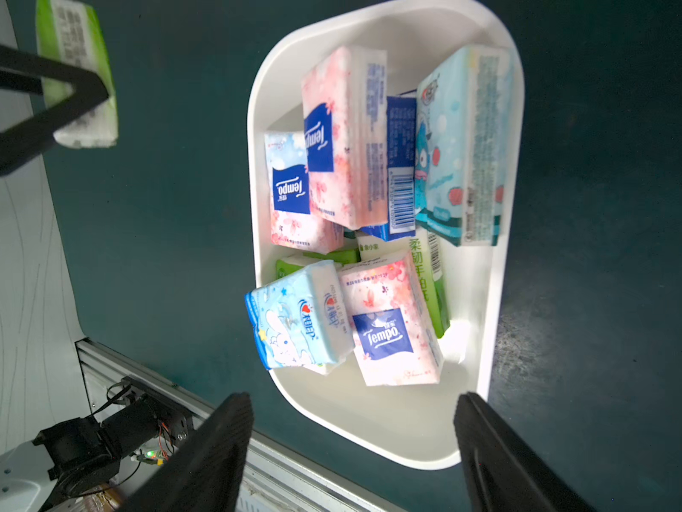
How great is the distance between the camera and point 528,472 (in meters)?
0.063

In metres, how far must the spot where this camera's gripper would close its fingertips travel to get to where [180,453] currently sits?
0.052

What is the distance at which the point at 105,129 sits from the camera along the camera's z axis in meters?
0.184

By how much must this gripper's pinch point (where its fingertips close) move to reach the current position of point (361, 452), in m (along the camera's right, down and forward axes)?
(0.015, 0.133, 0.195)

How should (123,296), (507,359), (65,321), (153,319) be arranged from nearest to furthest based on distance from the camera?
(507,359)
(153,319)
(123,296)
(65,321)

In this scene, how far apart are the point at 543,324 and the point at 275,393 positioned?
28.0 cm

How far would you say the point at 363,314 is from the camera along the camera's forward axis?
0.184 m

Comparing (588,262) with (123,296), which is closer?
(588,262)

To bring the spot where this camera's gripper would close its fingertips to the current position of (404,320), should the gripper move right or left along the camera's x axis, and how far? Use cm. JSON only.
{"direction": "right", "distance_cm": 3.2}

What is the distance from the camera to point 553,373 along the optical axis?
193 mm

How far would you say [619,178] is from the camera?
16.0 centimetres

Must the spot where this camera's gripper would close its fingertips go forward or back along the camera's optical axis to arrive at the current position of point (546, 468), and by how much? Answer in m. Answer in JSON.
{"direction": "back", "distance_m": 0.030}

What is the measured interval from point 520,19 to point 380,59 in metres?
0.109

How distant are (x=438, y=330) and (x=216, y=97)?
0.304m

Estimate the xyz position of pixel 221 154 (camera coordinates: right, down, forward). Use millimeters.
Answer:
(-130, -104, 313)

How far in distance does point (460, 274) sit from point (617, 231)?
90mm

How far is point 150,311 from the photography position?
45.0 cm

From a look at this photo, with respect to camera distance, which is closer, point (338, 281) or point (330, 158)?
point (330, 158)

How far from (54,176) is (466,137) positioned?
28.69 inches

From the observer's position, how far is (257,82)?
191 mm

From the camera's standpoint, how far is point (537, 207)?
181mm

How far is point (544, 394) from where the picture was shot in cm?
19.8

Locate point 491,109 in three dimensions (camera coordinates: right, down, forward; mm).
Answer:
(62, -56, 116)

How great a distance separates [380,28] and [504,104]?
0.079 metres

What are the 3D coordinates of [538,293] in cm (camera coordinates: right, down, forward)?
(13.1, 2.3, 18.9)

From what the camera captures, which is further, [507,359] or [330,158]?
[507,359]

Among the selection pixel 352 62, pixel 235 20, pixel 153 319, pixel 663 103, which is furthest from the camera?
pixel 153 319
